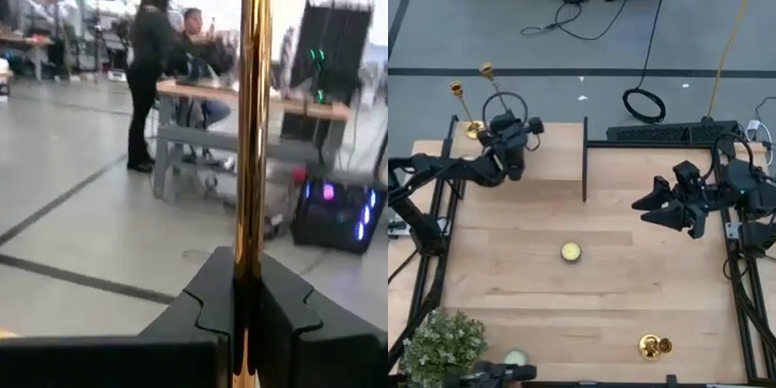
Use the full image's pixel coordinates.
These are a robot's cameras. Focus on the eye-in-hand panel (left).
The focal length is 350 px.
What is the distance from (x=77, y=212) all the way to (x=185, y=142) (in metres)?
0.866

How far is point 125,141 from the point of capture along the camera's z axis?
3.800m

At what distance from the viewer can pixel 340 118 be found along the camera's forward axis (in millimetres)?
2099

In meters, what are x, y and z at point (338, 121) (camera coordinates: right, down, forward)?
(0.913, -0.457, 2.180)

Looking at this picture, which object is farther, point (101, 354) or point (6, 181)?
point (6, 181)

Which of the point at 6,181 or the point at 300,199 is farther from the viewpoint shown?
the point at 6,181

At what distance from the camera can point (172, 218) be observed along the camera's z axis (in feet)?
7.789

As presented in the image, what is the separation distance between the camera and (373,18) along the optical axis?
2.219 meters

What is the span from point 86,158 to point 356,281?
242.4 cm

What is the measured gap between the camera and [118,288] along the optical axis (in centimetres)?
167.5

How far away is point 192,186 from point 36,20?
13.867 ft

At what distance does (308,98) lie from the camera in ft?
7.630

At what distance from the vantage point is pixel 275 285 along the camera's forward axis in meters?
0.077

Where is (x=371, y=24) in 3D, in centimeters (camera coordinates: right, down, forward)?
(114.8, -109.9, 223.3)

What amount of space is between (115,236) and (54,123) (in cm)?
258.5

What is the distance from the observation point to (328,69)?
2.378m

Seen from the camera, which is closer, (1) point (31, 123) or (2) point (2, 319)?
(2) point (2, 319)
